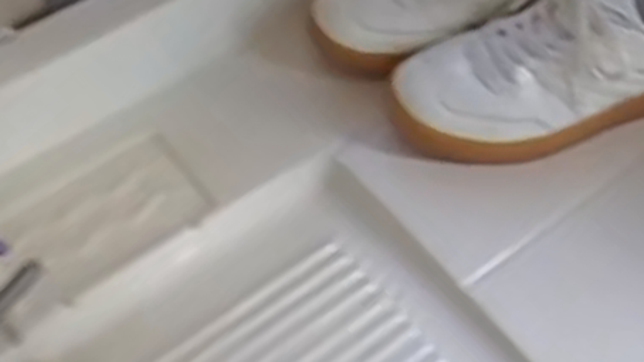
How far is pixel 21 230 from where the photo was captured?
63.0 cm

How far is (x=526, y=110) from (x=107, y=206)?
274 mm

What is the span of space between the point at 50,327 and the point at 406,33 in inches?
11.59

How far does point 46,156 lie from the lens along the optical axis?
644 millimetres

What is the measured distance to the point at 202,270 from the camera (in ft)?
2.070

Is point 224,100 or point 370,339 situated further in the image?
point 224,100

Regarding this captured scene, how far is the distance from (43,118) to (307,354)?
223mm

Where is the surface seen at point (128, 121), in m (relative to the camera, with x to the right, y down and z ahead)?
(-0.127, -0.039, 0.677)

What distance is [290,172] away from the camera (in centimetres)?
67.9

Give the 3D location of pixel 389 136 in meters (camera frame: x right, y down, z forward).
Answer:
(0.048, -0.032, 0.717)

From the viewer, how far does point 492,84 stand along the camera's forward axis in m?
0.637

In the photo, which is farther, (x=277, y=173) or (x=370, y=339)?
(x=277, y=173)

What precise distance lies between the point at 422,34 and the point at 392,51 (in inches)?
0.92

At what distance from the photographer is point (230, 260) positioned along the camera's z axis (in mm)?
638

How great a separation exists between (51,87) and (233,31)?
133 mm

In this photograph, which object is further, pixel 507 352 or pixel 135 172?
pixel 135 172

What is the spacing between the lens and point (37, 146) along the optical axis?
2.112 feet

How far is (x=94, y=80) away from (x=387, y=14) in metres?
0.199

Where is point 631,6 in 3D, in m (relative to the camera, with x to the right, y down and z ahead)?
(0.197, -0.111, 0.622)

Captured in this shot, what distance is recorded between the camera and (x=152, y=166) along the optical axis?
669 mm

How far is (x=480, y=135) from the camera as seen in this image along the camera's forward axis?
64.2cm
